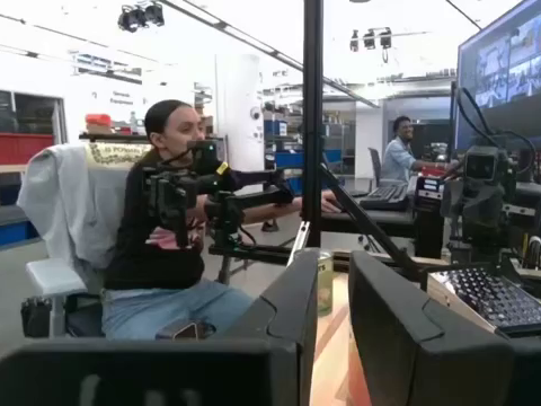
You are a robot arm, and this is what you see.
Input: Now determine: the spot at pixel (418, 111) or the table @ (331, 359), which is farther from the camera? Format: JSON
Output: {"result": "spot at pixel (418, 111)"}
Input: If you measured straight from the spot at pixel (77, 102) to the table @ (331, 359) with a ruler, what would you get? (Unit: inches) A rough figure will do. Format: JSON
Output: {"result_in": 227}
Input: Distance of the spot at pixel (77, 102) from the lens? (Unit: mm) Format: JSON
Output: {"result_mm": 5270}
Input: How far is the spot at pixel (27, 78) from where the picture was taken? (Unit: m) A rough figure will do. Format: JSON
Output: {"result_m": 5.05}
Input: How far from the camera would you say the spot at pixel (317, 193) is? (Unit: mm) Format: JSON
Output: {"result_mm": 832}
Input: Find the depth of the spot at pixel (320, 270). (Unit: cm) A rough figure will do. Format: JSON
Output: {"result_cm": 59}
